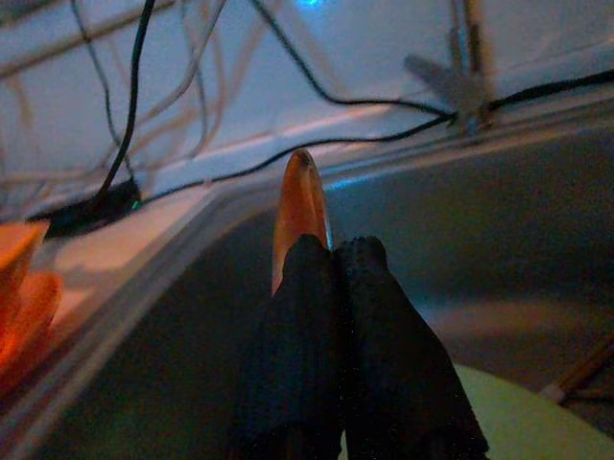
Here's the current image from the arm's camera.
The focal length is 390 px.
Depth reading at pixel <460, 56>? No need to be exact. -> 13 inches
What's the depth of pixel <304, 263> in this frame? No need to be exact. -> 3 inches
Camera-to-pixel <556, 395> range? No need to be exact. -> 11 inches
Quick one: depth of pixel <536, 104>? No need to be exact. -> 14 inches
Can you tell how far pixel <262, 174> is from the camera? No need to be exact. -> 17 inches
